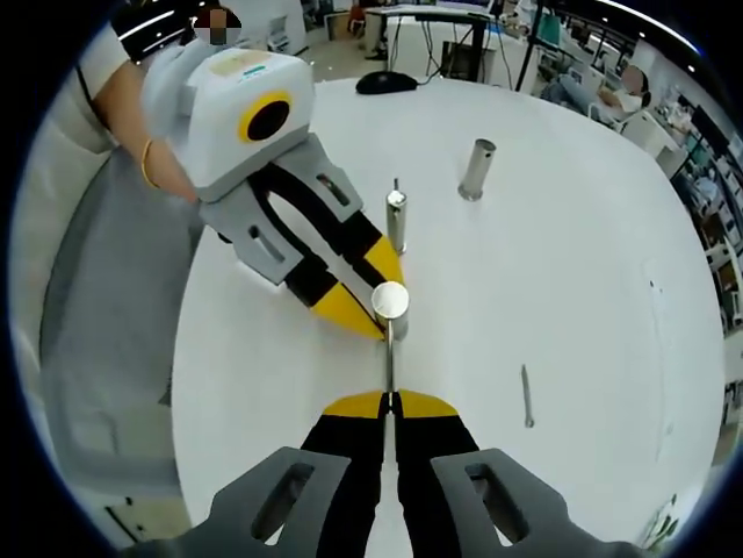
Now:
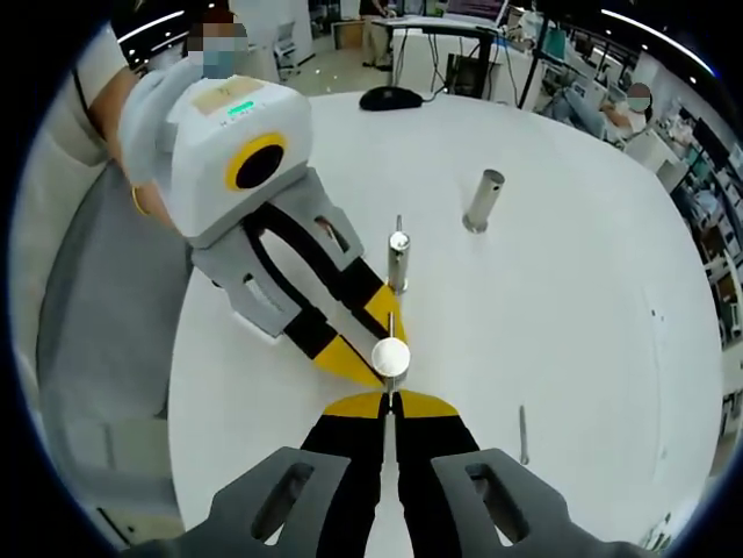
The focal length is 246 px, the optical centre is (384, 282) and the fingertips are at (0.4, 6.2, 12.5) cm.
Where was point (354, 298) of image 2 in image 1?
[354, 250]
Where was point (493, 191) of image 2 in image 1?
[485, 158]
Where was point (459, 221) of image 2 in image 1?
[454, 190]
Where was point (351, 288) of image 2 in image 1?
[350, 238]
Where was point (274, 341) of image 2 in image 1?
[276, 289]
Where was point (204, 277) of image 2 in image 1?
[212, 232]
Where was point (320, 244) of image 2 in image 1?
[322, 198]
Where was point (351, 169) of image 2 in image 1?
[349, 145]
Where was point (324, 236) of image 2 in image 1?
[325, 192]
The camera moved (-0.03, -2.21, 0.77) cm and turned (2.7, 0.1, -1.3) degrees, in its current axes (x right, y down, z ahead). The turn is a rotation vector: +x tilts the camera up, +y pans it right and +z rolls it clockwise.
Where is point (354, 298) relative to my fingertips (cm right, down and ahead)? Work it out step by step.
In image 1: (354, 250)
Lens distortion: small
Corrected for the turn = (354, 250) rotated by (-2.7, -0.1, 1.3) degrees = (354, 261)
Shift in y = 261 - 298 = -37 px
Pixels from centre = 261 - 282 = -21 px
Depth = (focal length × move down - pixels from centre × move ahead) / shift = (246 × (-2.21) - (-21) × 0.77) / (-37) = (-543.66 - (-16.17)) / (-37) = -527.49 / (-37) = 14.3 cm
Right of the camera = (x - centre x) × depth / focal length = (354 - 384) × 14.3 / 246 = -1.7 cm
Down from the camera = (y - centre y) × depth / focal length = (298 - 282) × 14.3 / 246 = 0.9 cm
From the fingertips = (right, down, depth) - fingertips = (-1.7, 0.9, 14.3) - (0.4, 6.2, 12.5) = (-2.1, -5.3, 1.8) cm
Is that point where the fingertips would close? no
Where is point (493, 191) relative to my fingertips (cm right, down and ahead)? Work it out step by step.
In image 1: (485, 158)
Lens distortion: too large to triangulate
Estimated depth ≈ 18.1 cm
Right of the camera ≈ 9.1 cm
Down from the camera ≈ -7.6 cm
From the fingertips = (right, down, depth) - fingertips = (9.1, -7.6, 18.1) - (0.4, 6.2, 12.5) = (8.7, -13.8, 5.6) cm
Is that point where the fingertips would close? no
